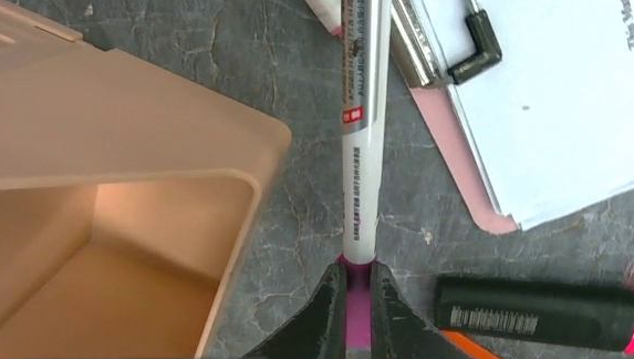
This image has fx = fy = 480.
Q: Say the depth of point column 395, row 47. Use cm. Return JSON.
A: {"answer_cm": 14.5}
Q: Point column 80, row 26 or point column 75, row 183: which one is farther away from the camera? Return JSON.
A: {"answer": "point column 80, row 26"}
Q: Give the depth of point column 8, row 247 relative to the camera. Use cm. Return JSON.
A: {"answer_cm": 15.8}
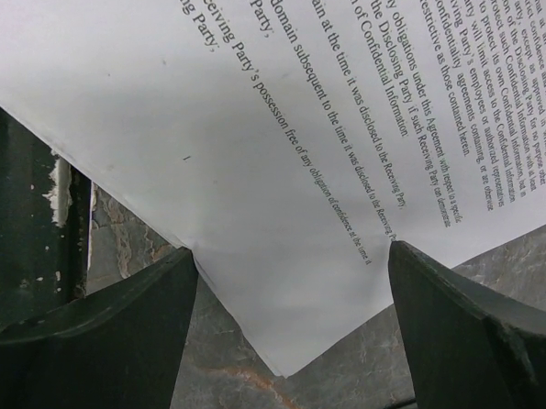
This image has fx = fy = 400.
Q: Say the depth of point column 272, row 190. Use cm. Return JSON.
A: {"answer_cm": 14.2}
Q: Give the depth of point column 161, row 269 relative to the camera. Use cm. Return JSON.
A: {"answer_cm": 11.4}
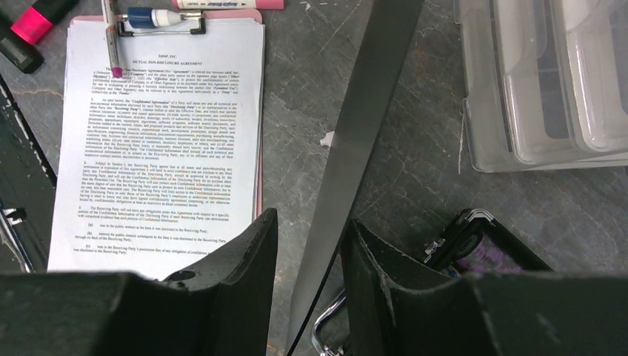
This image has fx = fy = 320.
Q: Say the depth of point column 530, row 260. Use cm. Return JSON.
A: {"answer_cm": 28.3}
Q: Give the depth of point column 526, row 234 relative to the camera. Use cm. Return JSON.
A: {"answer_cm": 32.2}
